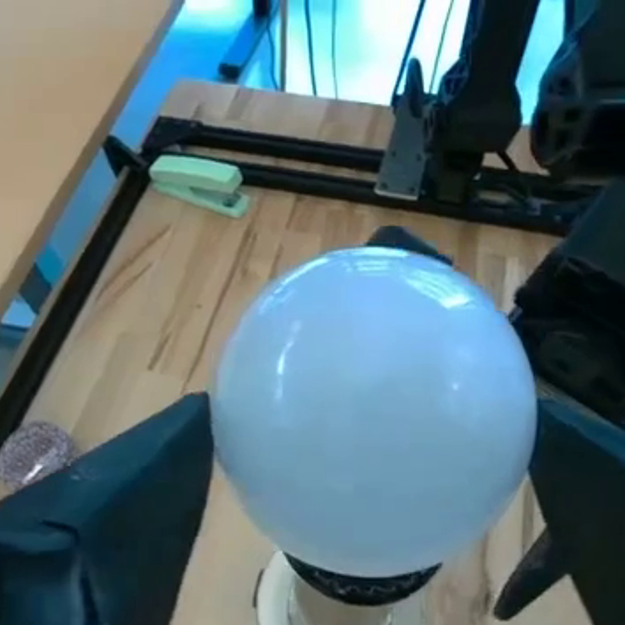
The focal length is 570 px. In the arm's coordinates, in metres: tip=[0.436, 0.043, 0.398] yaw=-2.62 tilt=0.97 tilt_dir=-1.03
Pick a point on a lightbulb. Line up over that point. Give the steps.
Lightbulb: at (376, 410)
Where the gripper would land: (354, 422)
Offset right in the image ~ 0.001 m
Offset up in the image ~ -0.008 m (measured parallel to the ground, though from here the point appears above the landing spot)
Image right, in the arm's axes = (cos(yaw), sin(yaw)) = (cos(-2.62), sin(-2.62)) = (-0.867, -0.498)
Image up, in the arm's axes = (-sin(yaw), cos(yaw)) = (0.498, -0.867)
Move = offset right * image right + offset up * image up = 0.001 * (-0.867, -0.498) + (-0.008) * (0.498, -0.867) = (-0.005, 0.006) m
Goal = tip + move = (0.436, 0.043) + (-0.005, 0.006) = (0.431, 0.049) m
Distance to move = sqrt((-0.005)**2 + 0.006**2) = 0.008 m
Lined up before the move (within 0.02 m)? 0.008 < 0.02, so yes
